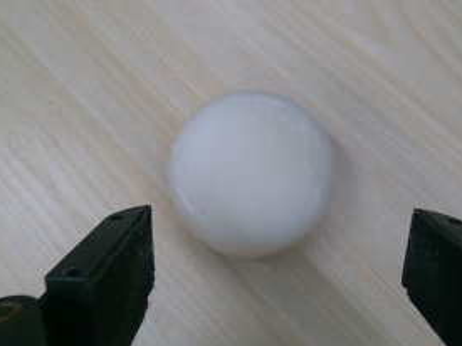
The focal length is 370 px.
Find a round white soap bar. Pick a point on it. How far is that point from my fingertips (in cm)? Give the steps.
Where the fingertips would meet: pixel (271, 222), depth ≈ 11.2 cm
Round white soap bar: pixel (252, 152), depth ≈ 13.5 cm
Ahead = object depth - fingertip depth = 13.5 - 11.2 = 2.3 cm
Right of the fingertips ≈ -0.5 cm
Down from the fingertips ≈ -2.5 cm
Distance = √(ahead² + right² + down²) = √(2.3² + (-0.5)² + (-2.5)²) = 3.4 cm
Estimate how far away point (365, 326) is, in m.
0.16
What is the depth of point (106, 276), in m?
0.07
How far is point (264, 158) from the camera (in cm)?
13.5
